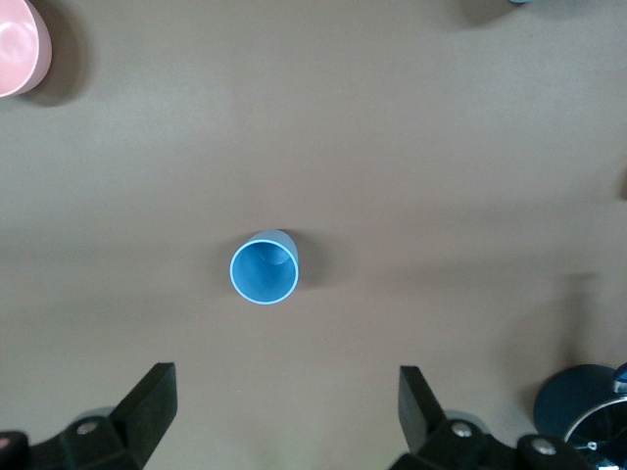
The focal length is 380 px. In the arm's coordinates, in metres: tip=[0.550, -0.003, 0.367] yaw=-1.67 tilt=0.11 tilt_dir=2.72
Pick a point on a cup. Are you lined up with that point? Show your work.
Cup: at (265, 264)
Where the gripper would land: (314, 222)
Error right in the picture ≈ -0.067 m
Error up in the picture ≈ -0.056 m
Picture right, in the arm's axes = (cos(yaw), sin(yaw)) = (cos(-1.67), sin(-1.67)) = (-0.099, -0.995)
Picture up, in the arm's axes = (-sin(yaw), cos(yaw)) = (0.995, -0.099)
Move = error right · picture right + error up · picture up = -0.067 · (-0.099, -0.995) + (-0.056) · (0.995, -0.099) = (-0.049, 0.072) m
New position = tip + move = (0.550, -0.003) + (-0.049, 0.072) = (0.501, 0.069) m
Length of the move = √((-0.049)² + 0.072²) = 0.087 m
Lined up (within 0.02 m)? 0.087 ≥ 0.02, so no
